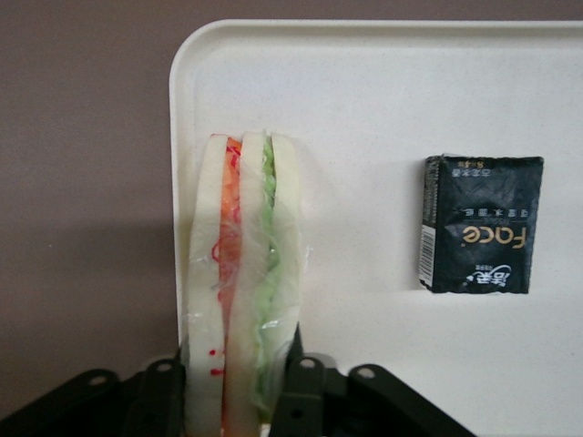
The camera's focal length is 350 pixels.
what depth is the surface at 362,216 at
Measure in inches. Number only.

8.3

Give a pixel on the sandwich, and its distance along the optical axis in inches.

243,283, 5.4 in

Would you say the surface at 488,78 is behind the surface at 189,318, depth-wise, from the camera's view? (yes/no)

yes

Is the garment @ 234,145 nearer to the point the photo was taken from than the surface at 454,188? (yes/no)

not in view

